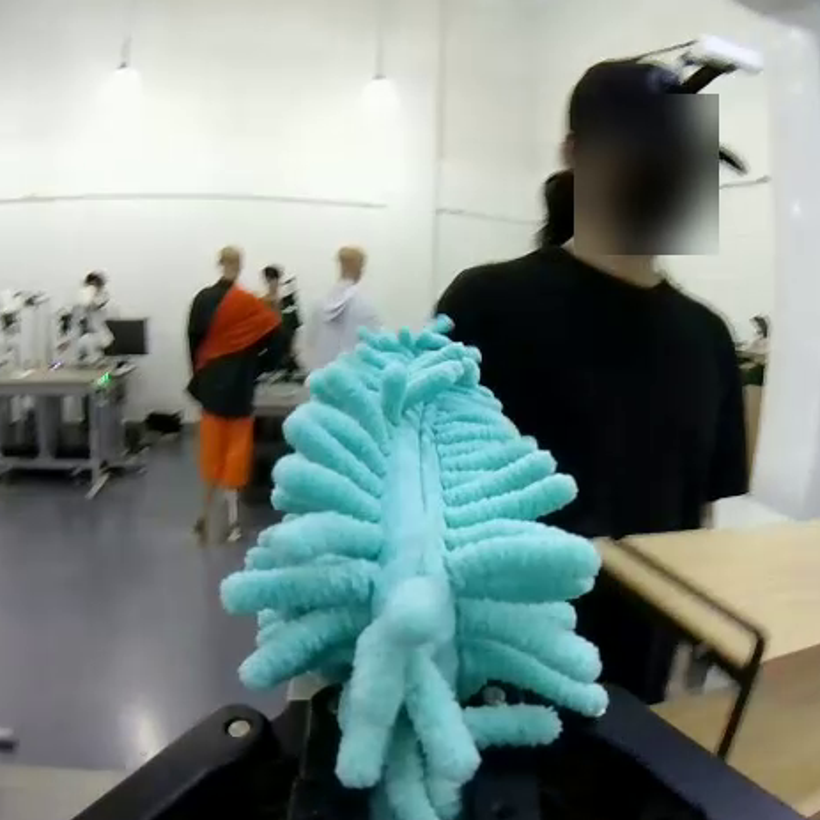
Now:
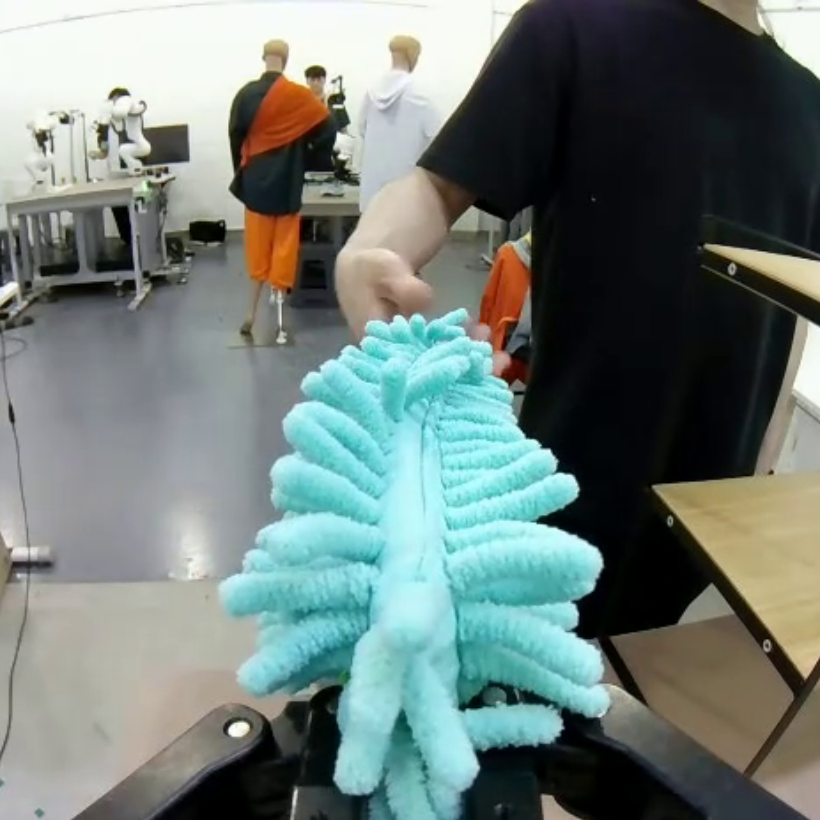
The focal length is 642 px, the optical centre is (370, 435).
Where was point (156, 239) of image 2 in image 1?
[115, 430]
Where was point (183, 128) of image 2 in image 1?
[143, 322]
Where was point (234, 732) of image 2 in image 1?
on the gripper
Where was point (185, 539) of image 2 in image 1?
[141, 731]
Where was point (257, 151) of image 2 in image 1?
[212, 355]
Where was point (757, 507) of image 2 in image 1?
hidden
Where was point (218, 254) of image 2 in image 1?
[174, 447]
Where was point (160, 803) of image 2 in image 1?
on the gripper
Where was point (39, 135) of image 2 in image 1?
[5, 317]
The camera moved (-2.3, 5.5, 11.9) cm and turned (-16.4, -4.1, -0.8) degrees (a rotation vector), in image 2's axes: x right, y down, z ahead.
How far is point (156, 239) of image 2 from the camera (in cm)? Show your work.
Same point in image 1: (115, 430)
Lens distortion: too large to triangulate
Depth ≈ 448.4 cm
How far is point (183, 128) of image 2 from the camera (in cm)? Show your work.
Same point in image 1: (143, 322)
Lens distortion: too large to triangulate
Depth ≈ 425.9 cm
